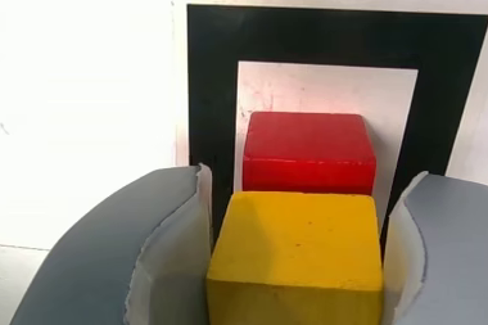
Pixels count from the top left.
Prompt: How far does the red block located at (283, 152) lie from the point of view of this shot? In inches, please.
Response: 6.1 inches

